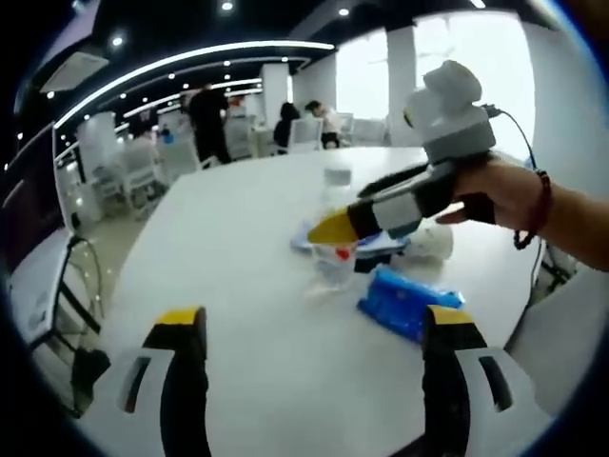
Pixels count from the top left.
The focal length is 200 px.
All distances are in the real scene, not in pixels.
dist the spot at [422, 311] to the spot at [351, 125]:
116.4 inches.
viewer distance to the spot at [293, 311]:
10.0 inches.
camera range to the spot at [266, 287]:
11.5 inches.
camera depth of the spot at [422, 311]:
8.4 inches.
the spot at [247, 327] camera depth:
9.0 inches.
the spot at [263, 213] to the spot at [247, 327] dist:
12.2 inches.
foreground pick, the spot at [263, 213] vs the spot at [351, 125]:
The spot at [263, 213].
